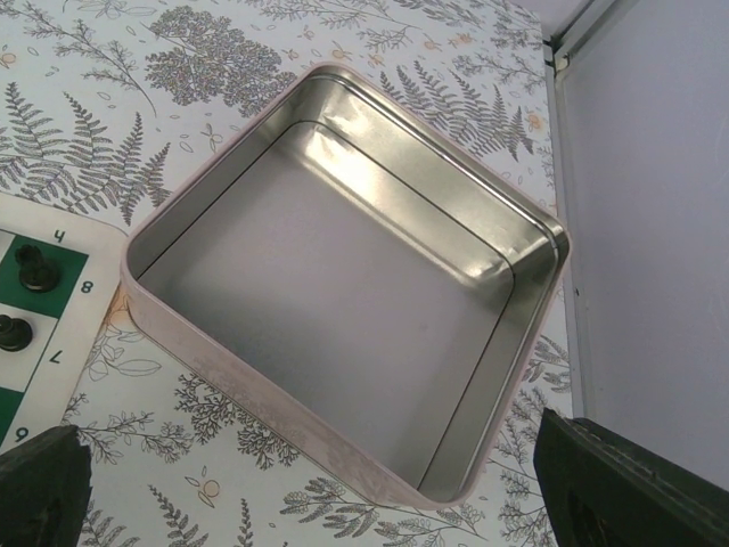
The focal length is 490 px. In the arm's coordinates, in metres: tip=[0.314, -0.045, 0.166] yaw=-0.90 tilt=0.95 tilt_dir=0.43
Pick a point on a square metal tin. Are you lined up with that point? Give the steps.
Square metal tin: at (203, 365)
Going straight down, the gripper lands at: (224, 492)
Offset right in the image ~ -0.017 m
Offset up in the image ~ 0.054 m
Image right, in the arm's axes = (cos(yaw), sin(yaw)) = (cos(-0.90), sin(-0.90)) = (0.622, -0.783)
Image up, in the arm's axes = (-sin(yaw), cos(yaw)) = (0.783, 0.622)
Move = offset right * image right + offset up * image up = -0.017 * (0.622, -0.783) + 0.054 * (0.783, 0.622) = (0.032, 0.047) m
Target = tip + move = (0.314, -0.045) + (0.032, 0.047) = (0.346, 0.002) m
Length of the move = sqrt(0.032**2 + 0.047**2) = 0.057 m
Lined up (within 0.02 m)? 0.057 >= 0.02, so no
